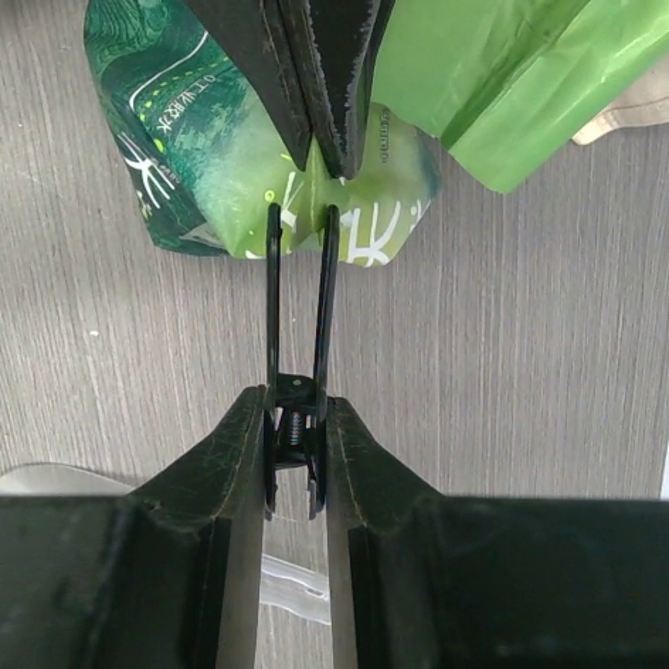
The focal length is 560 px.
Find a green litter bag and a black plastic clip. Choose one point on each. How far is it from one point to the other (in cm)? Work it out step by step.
Green litter bag: at (209, 162), depth ≈ 18.3 cm
Black plastic clip: at (296, 397), depth ≈ 13.4 cm
Gap across the image ≈ 7.8 cm
Depth gap = 18.3 - 13.4 = 4.9 cm
Total distance = sqrt(gap across the image^2 + depth gap^2) = sqrt(7.8^2 + 4.9^2) = 9.2 cm
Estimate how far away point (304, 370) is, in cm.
34.8
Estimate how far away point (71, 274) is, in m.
0.30
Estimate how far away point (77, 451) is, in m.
0.33
